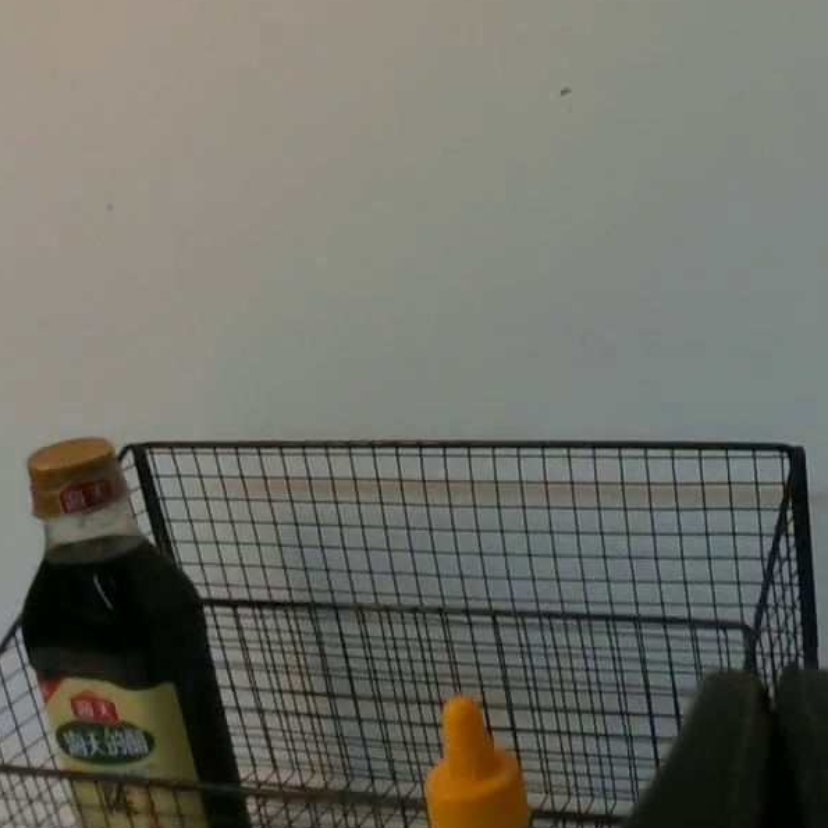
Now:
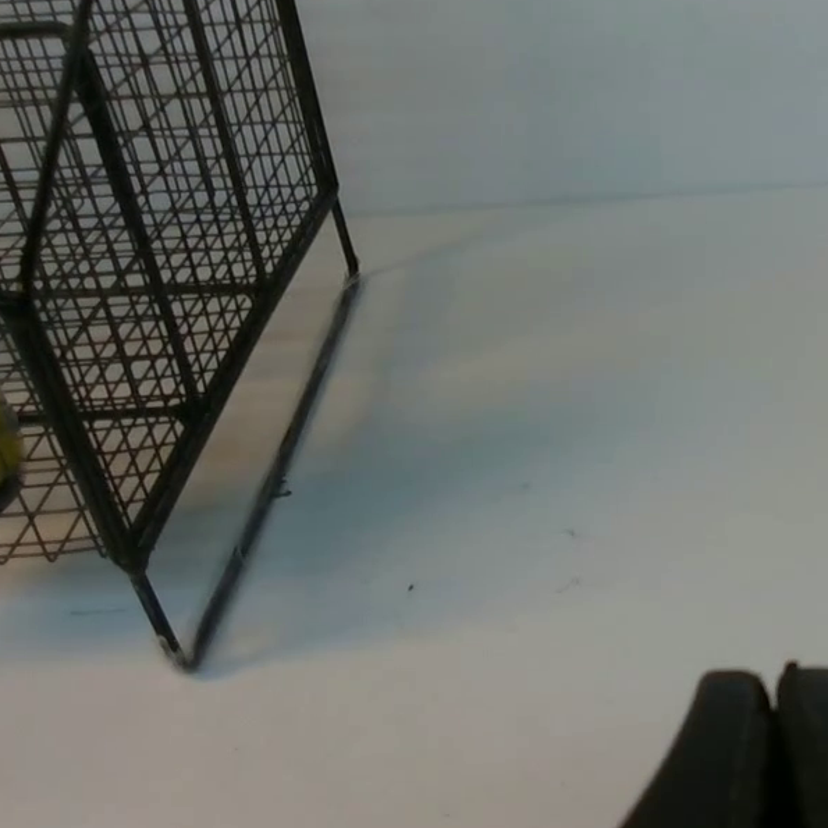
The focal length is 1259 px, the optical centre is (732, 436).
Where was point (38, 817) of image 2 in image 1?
out of view
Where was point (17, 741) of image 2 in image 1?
out of view
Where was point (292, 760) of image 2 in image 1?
out of view
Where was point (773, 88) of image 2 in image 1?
out of view
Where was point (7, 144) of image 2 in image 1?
[599, 724]
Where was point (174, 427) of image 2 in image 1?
out of view
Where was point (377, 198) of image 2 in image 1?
out of view
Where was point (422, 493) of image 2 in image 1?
out of view
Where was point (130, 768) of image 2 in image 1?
out of view
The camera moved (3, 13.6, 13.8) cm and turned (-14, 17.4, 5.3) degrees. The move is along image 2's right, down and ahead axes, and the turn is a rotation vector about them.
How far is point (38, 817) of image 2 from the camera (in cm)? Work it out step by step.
Same point in image 1: out of view, so can't triangulate
Estimated depth ~ 34.7 cm
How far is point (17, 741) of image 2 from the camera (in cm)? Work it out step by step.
Same point in image 1: out of view, so can't triangulate
Estimated depth ~ 36.9 cm
